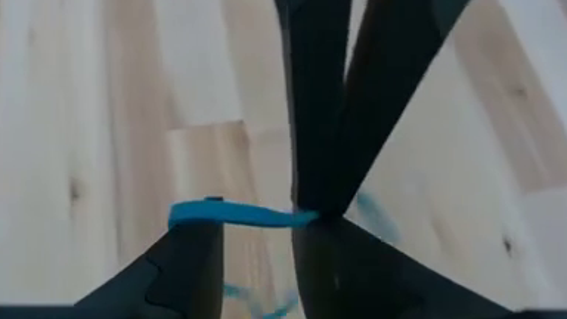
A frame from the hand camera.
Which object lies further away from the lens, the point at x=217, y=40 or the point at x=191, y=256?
the point at x=217, y=40
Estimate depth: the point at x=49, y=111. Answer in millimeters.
about 282 millimetres
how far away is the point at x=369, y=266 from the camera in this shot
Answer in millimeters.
about 75 millimetres
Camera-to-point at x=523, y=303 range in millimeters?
about 252 millimetres
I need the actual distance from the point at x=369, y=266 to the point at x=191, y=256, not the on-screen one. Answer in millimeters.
about 27 millimetres
